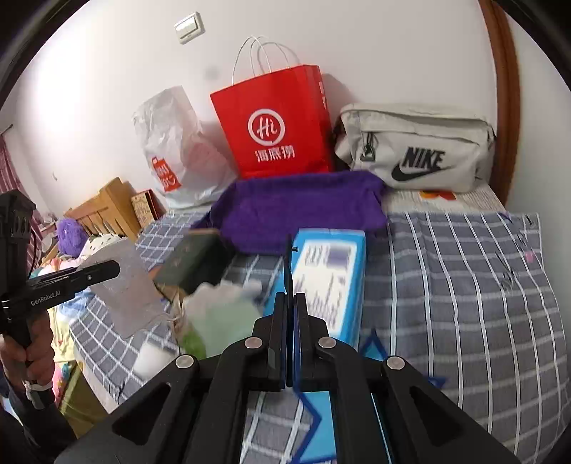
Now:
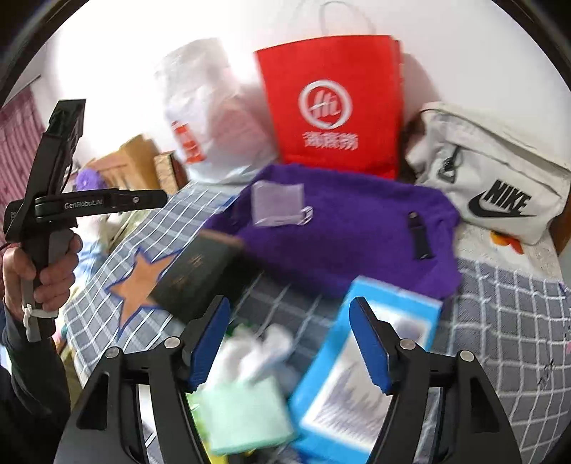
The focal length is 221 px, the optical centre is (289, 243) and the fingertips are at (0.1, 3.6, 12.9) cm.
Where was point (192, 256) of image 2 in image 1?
[183, 246]
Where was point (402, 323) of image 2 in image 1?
[332, 248]
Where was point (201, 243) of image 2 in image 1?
[189, 238]
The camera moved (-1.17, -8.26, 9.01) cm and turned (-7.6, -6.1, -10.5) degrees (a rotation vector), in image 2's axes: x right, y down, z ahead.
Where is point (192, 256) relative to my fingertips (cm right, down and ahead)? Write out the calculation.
In image 1: (183, 246)
Lens distortion: small
Corrected for the turn = (183, 246) rotated by (7.6, 6.1, 10.5) degrees = (213, 200)
Shift in y = 200 - 256 = -56 px
Pixels from centre = 200 - 243 = -43 px
Depth = (focal length * move down - pixels from centre * move ahead) / shift = (221 * (-8.26) - (-43) * 9.01) / (-56) = (-1825.46 - (-387.43)) / (-56) = -1438.03 / (-56) = 25.7 cm
Right of the camera ~ -12.1 cm
Down from the camera ~ 1.7 cm
Offset = (right, down, depth) - fingertips = (-12.1, 1.7, 25.7) - (0.1, 3.6, 12.9) = (-12.2, -1.9, 12.8) cm
Is that point where the fingertips would close? no
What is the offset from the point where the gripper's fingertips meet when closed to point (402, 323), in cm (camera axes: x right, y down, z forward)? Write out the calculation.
In image 1: (332, 248)
Lens distortion: too large to triangulate
Depth ~ 15.6 cm
Right of the camera ~ 9.2 cm
Down from the camera ~ 6.7 cm
Offset = (right, down, depth) - fingertips = (9.2, 6.7, 15.6) - (0.1, 3.6, 12.9) = (9.1, 3.1, 2.7) cm
Is that point where the fingertips would close? no
